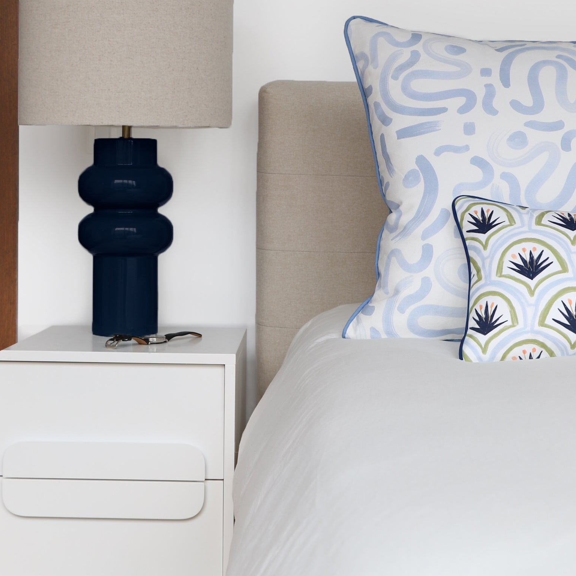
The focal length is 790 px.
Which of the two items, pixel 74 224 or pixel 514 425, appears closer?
pixel 514 425

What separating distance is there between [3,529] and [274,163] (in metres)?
0.88

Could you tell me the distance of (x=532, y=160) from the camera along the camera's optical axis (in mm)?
1183

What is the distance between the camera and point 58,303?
1815 mm

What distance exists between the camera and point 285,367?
1312mm

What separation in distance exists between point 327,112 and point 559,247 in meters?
0.73

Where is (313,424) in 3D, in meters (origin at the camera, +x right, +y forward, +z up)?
(0.03, 0.79, -0.14)

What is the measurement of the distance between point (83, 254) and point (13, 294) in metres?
0.18

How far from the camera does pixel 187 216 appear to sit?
1.80 metres

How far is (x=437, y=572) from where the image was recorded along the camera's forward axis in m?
0.44

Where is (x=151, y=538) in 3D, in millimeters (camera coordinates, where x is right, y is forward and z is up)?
(-243, 1405, -447)

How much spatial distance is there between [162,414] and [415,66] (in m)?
0.73

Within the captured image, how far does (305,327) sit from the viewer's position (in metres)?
1.48

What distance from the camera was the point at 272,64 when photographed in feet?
5.86

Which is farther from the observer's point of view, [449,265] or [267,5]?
[267,5]

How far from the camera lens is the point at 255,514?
0.79m

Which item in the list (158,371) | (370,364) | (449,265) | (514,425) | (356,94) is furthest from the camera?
(356,94)

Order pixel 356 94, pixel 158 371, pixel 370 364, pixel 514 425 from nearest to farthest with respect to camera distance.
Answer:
pixel 514 425, pixel 370 364, pixel 158 371, pixel 356 94

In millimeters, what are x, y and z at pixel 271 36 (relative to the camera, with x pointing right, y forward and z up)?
(-37, 1783, 562)

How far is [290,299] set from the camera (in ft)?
5.48

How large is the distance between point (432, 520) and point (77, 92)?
1128mm

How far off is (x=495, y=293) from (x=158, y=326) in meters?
0.93

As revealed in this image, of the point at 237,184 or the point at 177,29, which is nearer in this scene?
the point at 177,29
